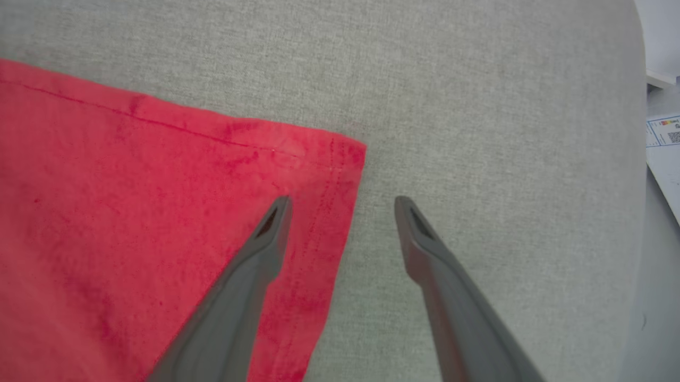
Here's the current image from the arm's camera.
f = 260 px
Pixel (78, 106) is at a depth of 113 millimetres.
The scene depth at pixel (82, 316) is 111 millimetres.
The vector from pixel (398, 112) to pixel (583, 207) has a length of 144 millimetres.
